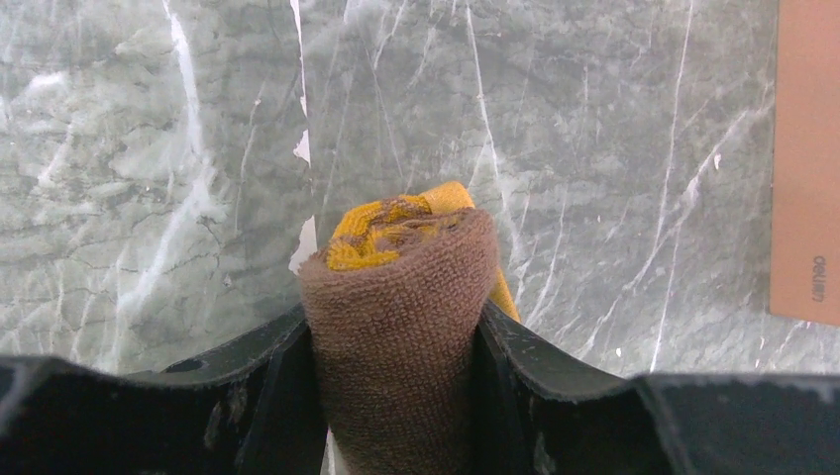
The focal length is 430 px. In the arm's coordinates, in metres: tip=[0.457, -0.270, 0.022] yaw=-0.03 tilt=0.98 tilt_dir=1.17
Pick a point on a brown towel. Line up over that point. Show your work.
Brown towel: pixel (397, 281)
Spot straight below the gripper: (384, 285)
Offset right in the image ≈ -0.023 m, after correcting for the viewing angle (in raw pixels, the point is right of the landing spot)
Offset up in the image ≈ 0.008 m
Image right, in the arm's axes = (cos(yaw), sin(yaw)) = (cos(-0.03), sin(-0.03)) = (1.000, -0.030)
Image up, in the arm's axes = (-sin(yaw), cos(yaw)) = (0.030, 1.000)
Move = offset right × image right + offset up × image up = -0.023 × (1.000, -0.030) + 0.008 × (0.030, 1.000) = (-0.023, 0.009) m
Target = tip + move = (0.457, -0.270) + (-0.023, 0.009) = (0.434, -0.261) m
Length of the move = √((-0.023)² + 0.009²) = 0.025 m
Already lined up (within 0.02 m)? 0.025 ≥ 0.02, so no
